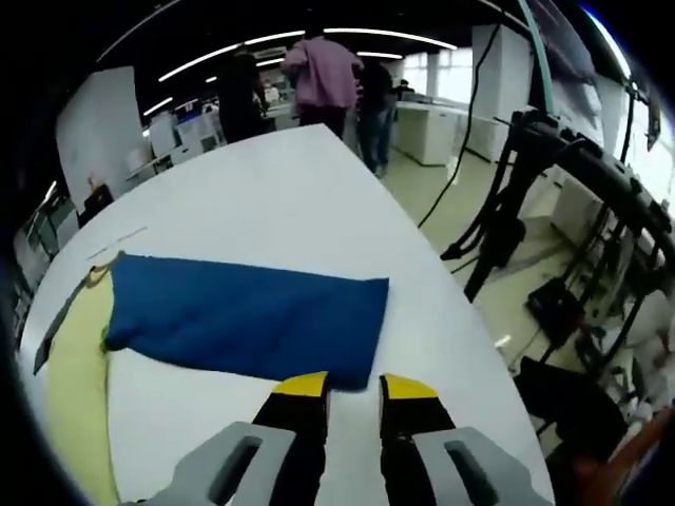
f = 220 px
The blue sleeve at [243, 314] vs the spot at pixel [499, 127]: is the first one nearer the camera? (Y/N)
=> Y.
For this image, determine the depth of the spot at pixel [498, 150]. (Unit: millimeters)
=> 2639 millimeters.
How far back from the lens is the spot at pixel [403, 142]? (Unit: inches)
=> 101.7 inches.
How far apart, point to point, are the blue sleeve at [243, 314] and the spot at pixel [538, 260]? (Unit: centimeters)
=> 189.3 centimeters.
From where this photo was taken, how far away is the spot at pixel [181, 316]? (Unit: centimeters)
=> 16.0 centimeters.
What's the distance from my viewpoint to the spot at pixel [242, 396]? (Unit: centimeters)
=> 12.2 centimeters.
